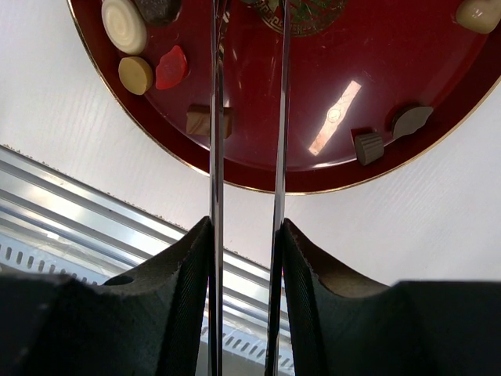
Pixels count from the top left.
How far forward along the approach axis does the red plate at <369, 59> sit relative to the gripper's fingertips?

Roughly 0.136 m

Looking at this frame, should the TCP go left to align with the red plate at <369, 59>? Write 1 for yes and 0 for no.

0

